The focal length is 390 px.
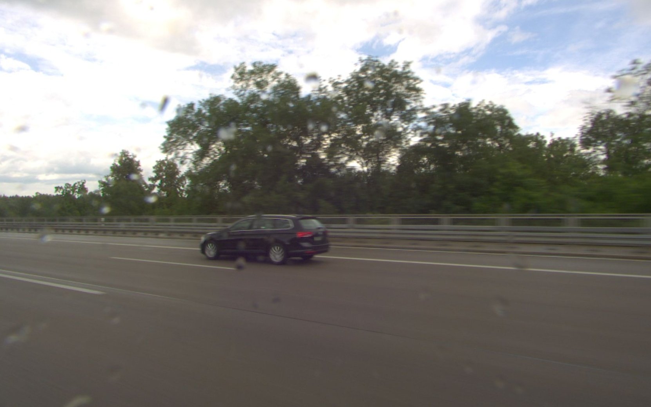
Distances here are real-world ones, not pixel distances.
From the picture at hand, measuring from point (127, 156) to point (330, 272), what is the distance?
65.1m

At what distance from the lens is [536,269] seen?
405 inches

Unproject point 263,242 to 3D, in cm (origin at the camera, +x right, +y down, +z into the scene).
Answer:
(-189, 114, 1171)

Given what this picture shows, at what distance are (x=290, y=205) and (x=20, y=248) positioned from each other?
14.0 meters

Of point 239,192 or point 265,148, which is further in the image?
point 239,192

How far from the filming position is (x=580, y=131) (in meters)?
59.0

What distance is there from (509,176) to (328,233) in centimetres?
2159

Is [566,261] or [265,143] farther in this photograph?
[265,143]

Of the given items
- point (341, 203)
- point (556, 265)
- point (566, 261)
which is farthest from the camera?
point (341, 203)

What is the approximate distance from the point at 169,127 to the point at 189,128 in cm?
319

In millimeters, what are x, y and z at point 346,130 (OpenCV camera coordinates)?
(1481, -4882, 27119)

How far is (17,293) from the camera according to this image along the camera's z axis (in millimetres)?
7025

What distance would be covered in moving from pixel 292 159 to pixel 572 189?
1869 centimetres

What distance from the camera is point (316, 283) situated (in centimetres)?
824

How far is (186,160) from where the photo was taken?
39.4 m

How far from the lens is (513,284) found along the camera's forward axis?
8092mm

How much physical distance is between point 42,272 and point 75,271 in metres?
0.74

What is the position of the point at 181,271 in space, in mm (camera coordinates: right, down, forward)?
(-3685, 1679, 9774)

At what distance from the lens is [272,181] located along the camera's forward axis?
26159mm

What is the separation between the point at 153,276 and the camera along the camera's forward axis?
902 centimetres

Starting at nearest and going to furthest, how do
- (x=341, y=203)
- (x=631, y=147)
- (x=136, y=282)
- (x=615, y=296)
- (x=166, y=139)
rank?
(x=615, y=296) → (x=136, y=282) → (x=341, y=203) → (x=631, y=147) → (x=166, y=139)

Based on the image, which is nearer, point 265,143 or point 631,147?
point 265,143

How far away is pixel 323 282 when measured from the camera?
8.23 metres
